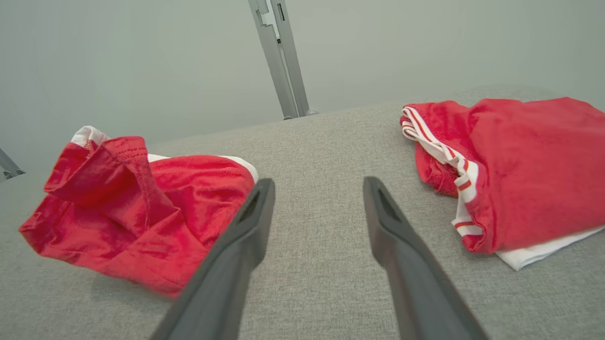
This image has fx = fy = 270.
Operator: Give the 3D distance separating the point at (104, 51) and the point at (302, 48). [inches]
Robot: about 19.7 inches
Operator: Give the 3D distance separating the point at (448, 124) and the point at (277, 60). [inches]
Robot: about 19.6 inches
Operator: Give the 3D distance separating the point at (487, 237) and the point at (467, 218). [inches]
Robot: about 1.1 inches
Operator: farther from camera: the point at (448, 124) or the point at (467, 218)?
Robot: the point at (448, 124)
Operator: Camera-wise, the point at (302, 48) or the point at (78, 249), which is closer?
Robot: the point at (78, 249)
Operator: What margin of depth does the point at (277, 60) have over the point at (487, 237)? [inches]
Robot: about 19.6 inches
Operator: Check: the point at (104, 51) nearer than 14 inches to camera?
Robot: no
